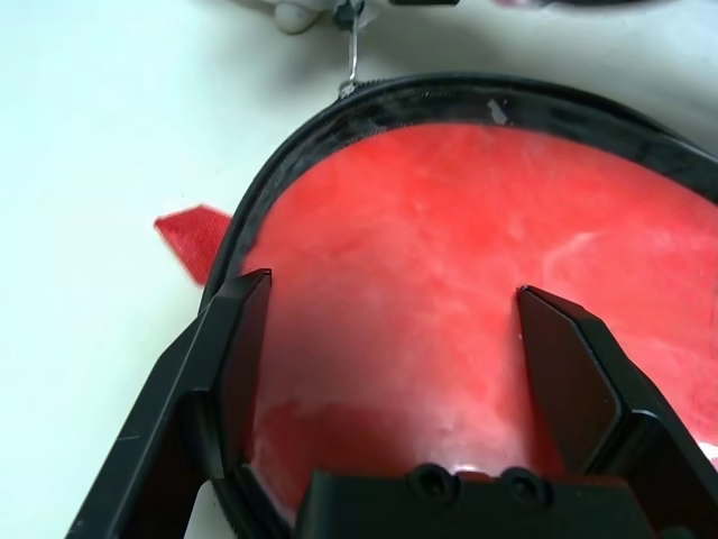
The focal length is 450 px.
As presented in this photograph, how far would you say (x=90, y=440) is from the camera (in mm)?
120

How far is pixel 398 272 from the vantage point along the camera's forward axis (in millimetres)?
130

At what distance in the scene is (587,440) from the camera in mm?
88

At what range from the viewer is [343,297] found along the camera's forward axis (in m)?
0.126

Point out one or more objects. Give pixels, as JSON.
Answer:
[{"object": "black zipper edging", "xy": [281, 168]}]

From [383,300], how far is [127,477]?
7.8cm

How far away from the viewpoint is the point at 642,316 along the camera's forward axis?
0.128 meters

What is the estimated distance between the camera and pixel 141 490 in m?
0.061

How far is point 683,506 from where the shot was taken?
70 mm

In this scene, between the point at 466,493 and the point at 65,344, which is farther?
the point at 65,344

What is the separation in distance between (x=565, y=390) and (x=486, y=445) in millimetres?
25

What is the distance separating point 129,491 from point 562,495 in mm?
59

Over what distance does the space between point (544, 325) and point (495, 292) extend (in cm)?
2.1

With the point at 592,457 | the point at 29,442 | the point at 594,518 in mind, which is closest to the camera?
the point at 594,518

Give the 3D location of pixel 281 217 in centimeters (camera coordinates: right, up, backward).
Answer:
(-2.4, 1.7, -13.7)

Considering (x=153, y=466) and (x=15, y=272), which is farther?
(x=15, y=272)

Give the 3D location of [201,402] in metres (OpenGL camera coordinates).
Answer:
(-0.028, -0.023, -0.078)

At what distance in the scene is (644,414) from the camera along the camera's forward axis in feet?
0.252
